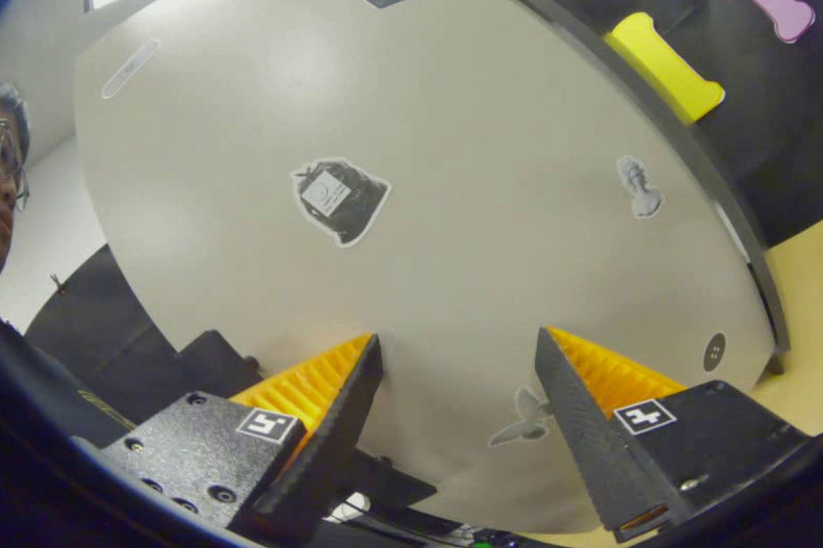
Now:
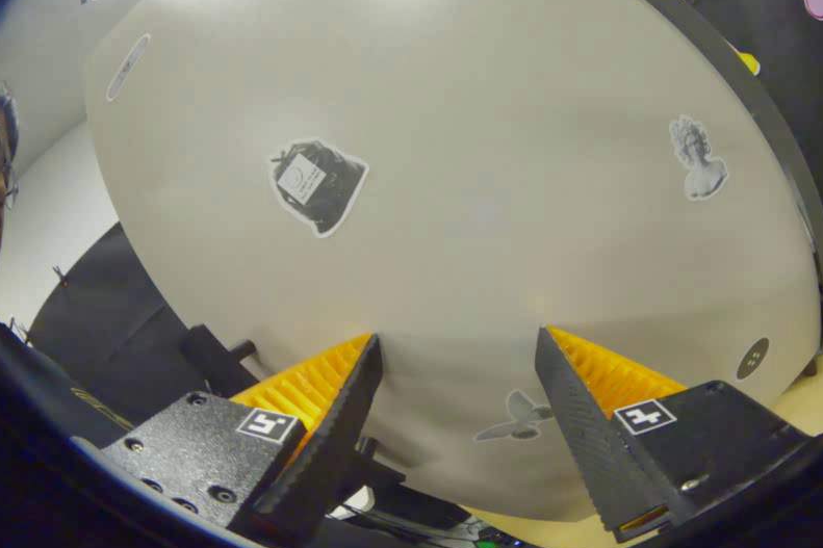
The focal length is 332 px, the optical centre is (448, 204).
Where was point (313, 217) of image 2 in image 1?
[337, 229]
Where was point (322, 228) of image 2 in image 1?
[344, 238]
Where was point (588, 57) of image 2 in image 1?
[558, 110]
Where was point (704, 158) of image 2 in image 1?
[645, 187]
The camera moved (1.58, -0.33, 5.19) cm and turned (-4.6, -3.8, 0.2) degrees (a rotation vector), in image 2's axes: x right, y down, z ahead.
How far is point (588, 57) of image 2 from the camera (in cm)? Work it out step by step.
In image 1: (558, 110)
Lens distortion: too large to triangulate
Estimated depth ~ 14.2 cm
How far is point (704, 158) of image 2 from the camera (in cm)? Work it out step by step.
In image 1: (645, 187)
Lens distortion: too large to triangulate
Estimated depth ~ 13.4 cm
